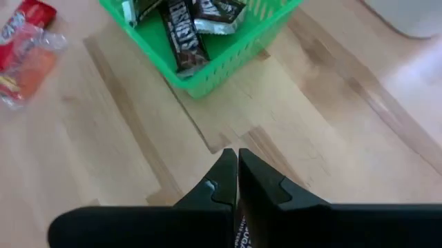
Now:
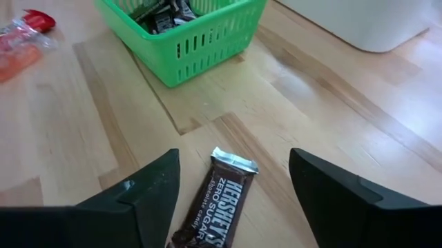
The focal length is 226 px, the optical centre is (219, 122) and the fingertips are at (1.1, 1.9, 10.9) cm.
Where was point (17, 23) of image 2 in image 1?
[19, 22]
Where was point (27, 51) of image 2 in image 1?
[41, 59]
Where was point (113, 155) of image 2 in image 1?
[155, 178]
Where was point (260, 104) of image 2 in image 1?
[286, 114]
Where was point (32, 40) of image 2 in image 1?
[40, 43]
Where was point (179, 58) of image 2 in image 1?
[207, 80]
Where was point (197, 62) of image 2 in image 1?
[223, 74]
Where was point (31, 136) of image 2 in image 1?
[76, 158]
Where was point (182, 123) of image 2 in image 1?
[212, 140]
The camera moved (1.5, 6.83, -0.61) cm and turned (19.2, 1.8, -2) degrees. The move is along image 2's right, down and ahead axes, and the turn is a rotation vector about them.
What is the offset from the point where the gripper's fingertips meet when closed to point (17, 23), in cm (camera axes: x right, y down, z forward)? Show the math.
Same point in image 1: (19, 22)
Lens distortion: small
Corrected for the turn = (19, 22) rotated by (-19.2, -1.8, 2) degrees = (27, 96)
Disparity in y = 96 − 23 = 73 px
Pixels from centre = 96 − 122 = -26 px
Depth = (focal length × move down − pixels from centre × move ahead) / disparity = (226 × 6.83 − (-26) × (-0.61)) / 73 = (1543.58 − 15.86) / 73 = 1527.72 / 73 = 20.9 cm
Right of the camera ≈ -19.0 cm
Down from the camera ≈ -9.3 cm
From the fingertips = (right, down, depth) − fingertips = (-19.0, -9.3, 20.9) − (1.1, 1.9, 10.9) = (-20.1, -11.2, 10.0) cm
Would the fingertips close on that exact spot? no
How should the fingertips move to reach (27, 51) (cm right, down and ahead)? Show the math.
Same point in image 1: (41, 59)
Lens distortion: small
Corrected for the turn = (41, 59) rotated by (-19.2, -1.8, 2) degrees = (38, 130)
Disparity in y = 130 − 51 = 79 px
Pixels from centre = 130 − 122 = 8 px
Depth = (focal length × move down − pixels from centre × move ahead) / disparity = (226 × 6.83 − 8 × (-0.61)) / 79 = (1543.58 − (-4.88)) / 79 = 1548.46 / 79 = 19.6 cm
Right of the camera ≈ -17.0 cm
Down from the camera ≈ -6.3 cm
From the fingertips = (right, down, depth) − fingertips = (-17.0, -6.3, 19.6) − (1.1, 1.9, 10.9) = (-18.1, -8.2, 8.7) cm
Would the fingertips close on that exact spot? no
